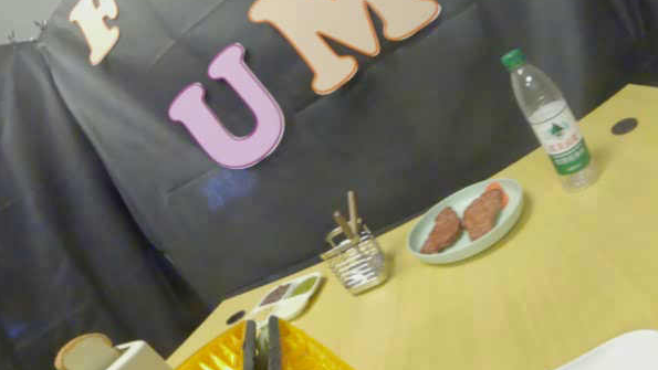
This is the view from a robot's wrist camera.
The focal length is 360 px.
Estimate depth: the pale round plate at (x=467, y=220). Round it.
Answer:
56cm
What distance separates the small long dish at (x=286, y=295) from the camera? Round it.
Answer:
71cm
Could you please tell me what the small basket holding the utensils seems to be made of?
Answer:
Shiny silver metal
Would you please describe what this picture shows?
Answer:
A tilted view of a light yellow table with a plastic bottle, a plate of what looks like meat, a small basket of utensils, a divided dish and a toaster with bread, in front of a dark curtain with large colourful letters.
